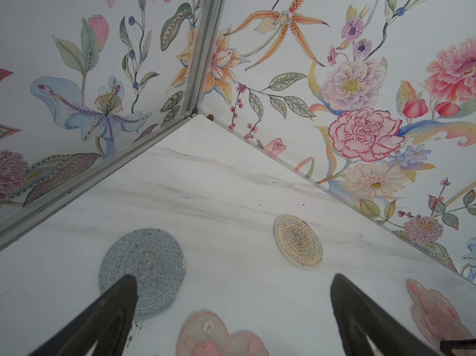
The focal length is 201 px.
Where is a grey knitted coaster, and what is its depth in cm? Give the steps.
Position in the image: (142, 264)
Opposite edges: (113, 244), (175, 297)
Size in the image = sqrt((175 - 113)^2 + (297 - 244)^2) = 82 px
Real size: about 10.8 cm
Depth = focal length * real size / size in the image = 201 * 10.8 / 82 = 26.5 cm
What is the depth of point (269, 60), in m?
0.488
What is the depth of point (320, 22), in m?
0.417
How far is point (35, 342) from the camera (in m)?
0.195
